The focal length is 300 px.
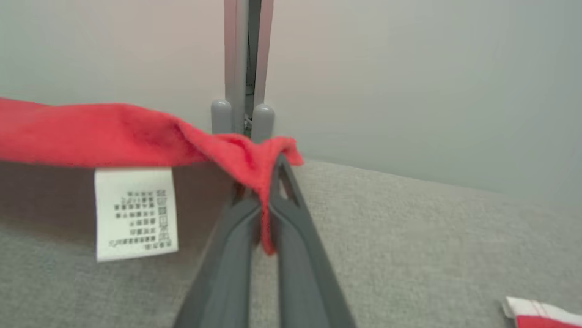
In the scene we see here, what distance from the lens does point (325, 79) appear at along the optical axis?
1.562ft

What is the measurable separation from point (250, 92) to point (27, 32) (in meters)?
0.407

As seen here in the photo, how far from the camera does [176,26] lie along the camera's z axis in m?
0.438

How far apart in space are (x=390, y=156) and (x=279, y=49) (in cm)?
27.4

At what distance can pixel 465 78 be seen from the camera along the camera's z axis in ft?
1.457

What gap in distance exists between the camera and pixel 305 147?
0.565m

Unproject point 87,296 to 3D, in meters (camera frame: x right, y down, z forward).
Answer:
(-0.102, 0.066, 0.144)

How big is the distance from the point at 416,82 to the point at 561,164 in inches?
11.37

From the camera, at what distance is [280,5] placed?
41.2 cm

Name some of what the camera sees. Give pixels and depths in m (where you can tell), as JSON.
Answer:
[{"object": "white care label", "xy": [136, 212]}, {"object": "metal frame post", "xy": [241, 18], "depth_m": 0.430}]

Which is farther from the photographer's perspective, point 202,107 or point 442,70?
point 202,107

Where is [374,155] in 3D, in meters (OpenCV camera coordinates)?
(0.151, -0.016, 0.555)

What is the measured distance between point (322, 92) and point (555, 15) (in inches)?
12.41

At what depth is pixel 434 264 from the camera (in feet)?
0.668

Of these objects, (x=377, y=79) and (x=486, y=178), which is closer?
(x=377, y=79)

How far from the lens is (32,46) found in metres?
0.484

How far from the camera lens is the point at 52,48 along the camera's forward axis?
482mm

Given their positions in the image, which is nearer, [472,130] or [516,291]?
[516,291]
